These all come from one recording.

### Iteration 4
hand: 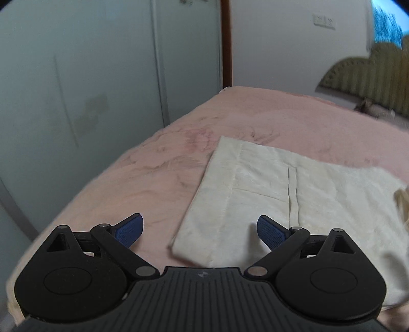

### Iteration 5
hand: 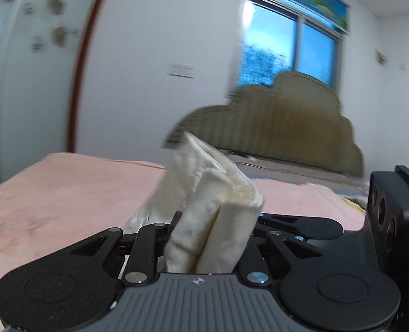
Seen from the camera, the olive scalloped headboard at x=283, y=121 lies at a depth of 1.54m.
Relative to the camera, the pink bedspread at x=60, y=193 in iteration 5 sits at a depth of 0.41m.
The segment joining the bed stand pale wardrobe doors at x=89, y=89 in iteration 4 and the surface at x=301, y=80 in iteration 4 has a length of 1.39m.
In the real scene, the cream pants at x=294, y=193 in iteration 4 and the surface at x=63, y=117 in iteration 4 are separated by 0.61m, point to point.
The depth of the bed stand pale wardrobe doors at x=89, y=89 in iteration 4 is 0.50m.
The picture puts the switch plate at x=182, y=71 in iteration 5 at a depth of 1.39m.
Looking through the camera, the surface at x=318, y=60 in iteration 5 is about 1.55m away.
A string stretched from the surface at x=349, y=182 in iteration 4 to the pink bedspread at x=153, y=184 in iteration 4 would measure 0.28m.
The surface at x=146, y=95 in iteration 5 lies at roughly 1.40m from the camera.
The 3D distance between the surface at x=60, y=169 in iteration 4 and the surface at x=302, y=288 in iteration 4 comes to 0.64m.
